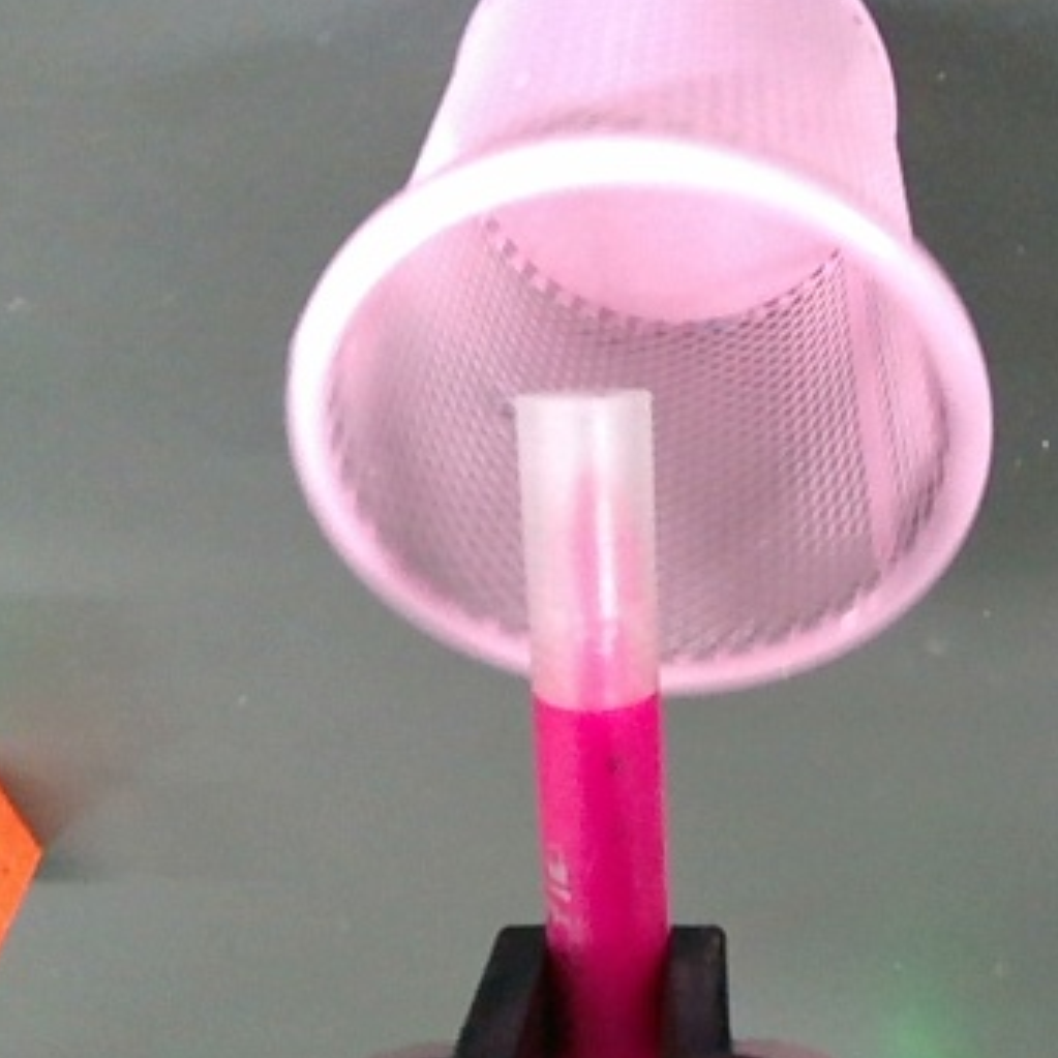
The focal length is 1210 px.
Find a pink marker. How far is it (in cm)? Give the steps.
Pixel: (597, 798)
Edges: (543, 861), (663, 856)
Span in the image = sqrt((663 - 543)^2 + (861 - 856)^2) = 120 px
Real span ≈ 1.5 cm
Depth = focal length * real span / span in the image = 1210 * 1.5 / 120 = 15.1 cm
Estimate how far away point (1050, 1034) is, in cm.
48.5
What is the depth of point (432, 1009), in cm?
49.1
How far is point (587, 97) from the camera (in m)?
0.138
